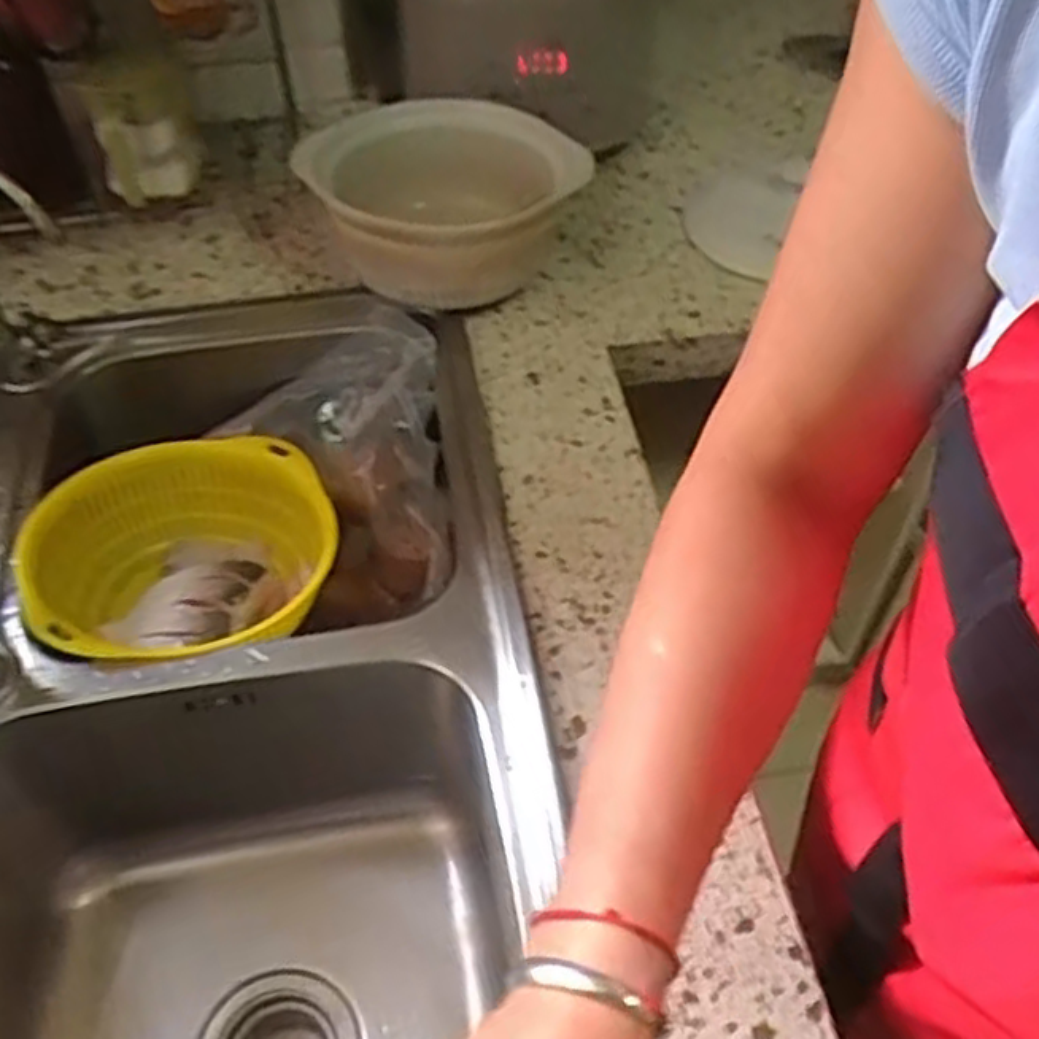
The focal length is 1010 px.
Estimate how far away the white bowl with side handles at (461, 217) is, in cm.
85.0
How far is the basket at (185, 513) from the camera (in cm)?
74.2
